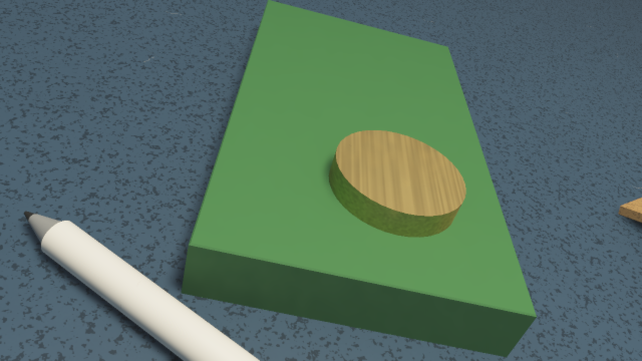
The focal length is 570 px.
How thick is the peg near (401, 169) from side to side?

~5 cm

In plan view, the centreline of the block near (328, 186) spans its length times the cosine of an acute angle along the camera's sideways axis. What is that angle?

~88 degrees

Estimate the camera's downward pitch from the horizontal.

~36 degrees

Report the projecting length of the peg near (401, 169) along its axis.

~1 cm

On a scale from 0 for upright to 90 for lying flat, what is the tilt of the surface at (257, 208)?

~90 degrees

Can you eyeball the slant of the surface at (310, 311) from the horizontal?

~90 degrees

